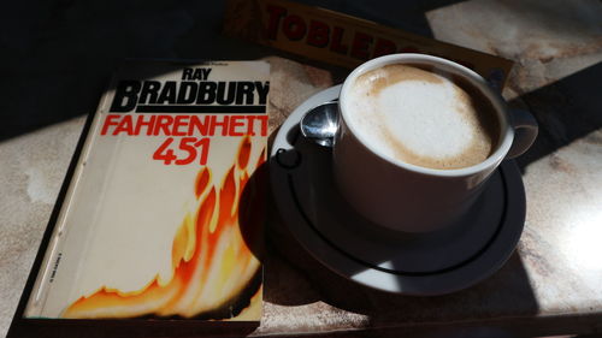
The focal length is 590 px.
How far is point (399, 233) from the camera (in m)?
0.330
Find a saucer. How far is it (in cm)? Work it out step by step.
Position in the image: (383, 244)
Endpoints: (272, 184), (506, 259)
Size in the image = √((506 - 272)² + (259 - 184)²) = 246 px
True size ≈ 13.8 cm
Distance = focal length × true size / size in the image = 590 × 13.8 / 246 = 33.1 cm
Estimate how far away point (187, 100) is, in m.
0.406
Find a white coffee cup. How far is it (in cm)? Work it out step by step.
Position in the image: (414, 182)
Endpoints: (340, 189), (535, 122)
Size in the image = √((535 - 340)² + (189 - 122)²) = 206 px
True size ≈ 10.8 cm
Distance = focal length × true size / size in the image = 590 × 10.8 / 206 = 30.9 cm
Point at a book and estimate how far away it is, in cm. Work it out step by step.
Position in the image: (163, 199)
Endpoints: (105, 316), (232, 61)
Size in the image = √((232 - 105)² + (316 - 61)²) = 285 px
True size ≈ 17.1 cm
Distance = focal length × true size / size in the image = 590 × 17.1 / 285 = 35.4 cm
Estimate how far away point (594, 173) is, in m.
0.399
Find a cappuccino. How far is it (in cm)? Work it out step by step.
Position in the image: (422, 117)
Endpoints: (348, 95), (497, 138)
Size in the image = √((497 - 348)² + (138 - 95)²) = 155 px
True size ≈ 8.7 cm
Distance = focal length × true size / size in the image = 590 × 8.7 / 155 = 33.1 cm
